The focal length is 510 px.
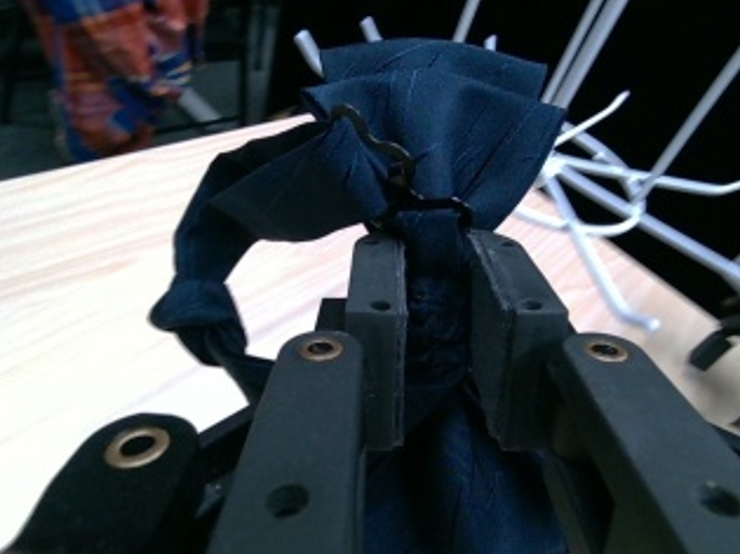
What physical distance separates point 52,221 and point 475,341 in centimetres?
37.9

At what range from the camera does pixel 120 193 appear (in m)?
0.420

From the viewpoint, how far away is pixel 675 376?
461 mm

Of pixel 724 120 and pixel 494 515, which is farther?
pixel 724 120

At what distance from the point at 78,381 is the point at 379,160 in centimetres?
27.2

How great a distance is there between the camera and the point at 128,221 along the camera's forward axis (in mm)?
400

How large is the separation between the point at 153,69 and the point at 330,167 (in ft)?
3.143

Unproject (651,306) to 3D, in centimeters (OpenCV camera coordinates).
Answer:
(30.3, 3.2, 52.9)

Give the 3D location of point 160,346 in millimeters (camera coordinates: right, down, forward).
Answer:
(-133, 44, 333)

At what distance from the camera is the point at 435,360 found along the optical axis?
0.106 metres

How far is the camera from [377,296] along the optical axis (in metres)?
0.085

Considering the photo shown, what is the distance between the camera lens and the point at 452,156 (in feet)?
0.368

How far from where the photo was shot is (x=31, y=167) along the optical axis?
1316 millimetres

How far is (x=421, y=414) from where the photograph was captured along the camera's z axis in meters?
0.104

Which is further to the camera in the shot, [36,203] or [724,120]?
[724,120]

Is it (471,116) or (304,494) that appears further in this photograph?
(471,116)

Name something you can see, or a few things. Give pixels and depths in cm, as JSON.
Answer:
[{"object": "scrunchie", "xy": [431, 144], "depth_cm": 10.7}]

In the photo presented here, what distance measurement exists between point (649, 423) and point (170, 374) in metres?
0.310
